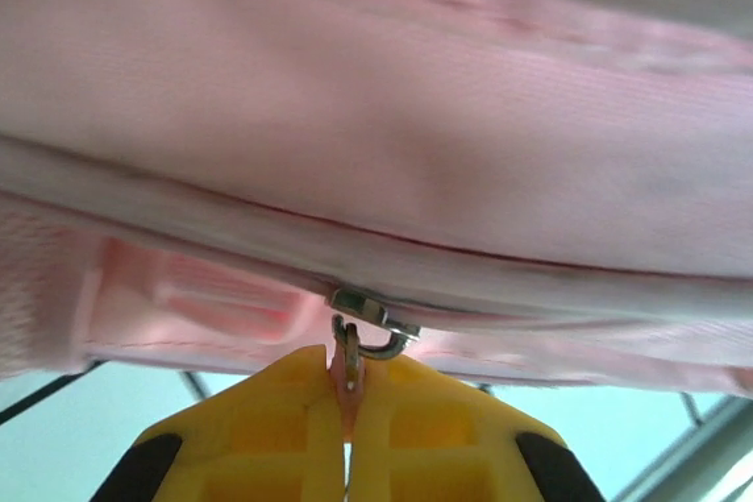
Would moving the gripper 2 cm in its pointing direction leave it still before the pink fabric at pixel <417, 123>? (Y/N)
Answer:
Y
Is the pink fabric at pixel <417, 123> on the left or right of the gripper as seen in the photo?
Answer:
right
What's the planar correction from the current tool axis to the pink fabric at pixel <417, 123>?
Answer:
right 1.6 cm and up 3.8 cm
